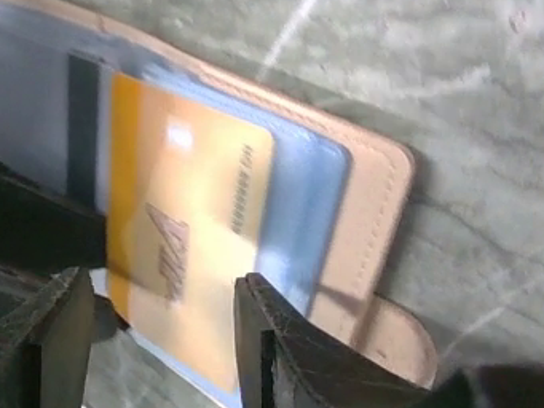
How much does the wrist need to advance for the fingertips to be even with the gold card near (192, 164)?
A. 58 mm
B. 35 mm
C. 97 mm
B.
